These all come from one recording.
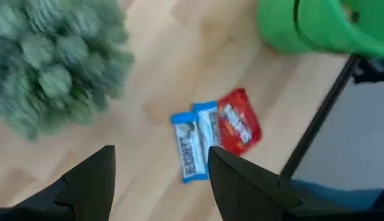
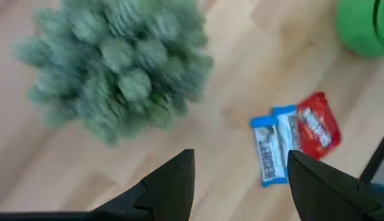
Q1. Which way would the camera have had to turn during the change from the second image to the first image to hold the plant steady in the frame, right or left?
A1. Left

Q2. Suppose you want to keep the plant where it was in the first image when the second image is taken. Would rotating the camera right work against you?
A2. No

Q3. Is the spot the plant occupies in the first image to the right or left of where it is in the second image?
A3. Left

